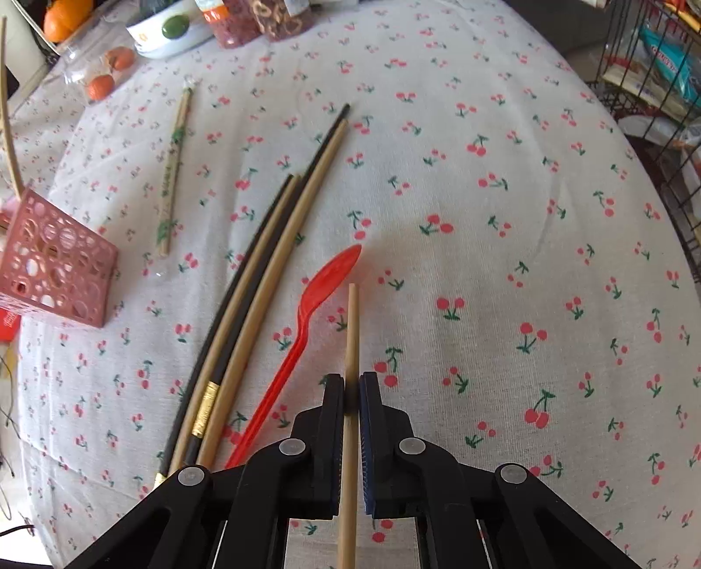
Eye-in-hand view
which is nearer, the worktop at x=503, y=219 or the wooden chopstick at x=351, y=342 The wooden chopstick
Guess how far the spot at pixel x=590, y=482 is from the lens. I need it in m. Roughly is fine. 0.10 meters
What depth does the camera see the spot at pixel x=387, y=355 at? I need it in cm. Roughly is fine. 15 centimeters
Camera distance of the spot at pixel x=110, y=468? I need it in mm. 155 millimeters
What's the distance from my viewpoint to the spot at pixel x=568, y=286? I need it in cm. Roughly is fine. 14 centimeters
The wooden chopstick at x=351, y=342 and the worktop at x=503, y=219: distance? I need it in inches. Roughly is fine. 4 inches
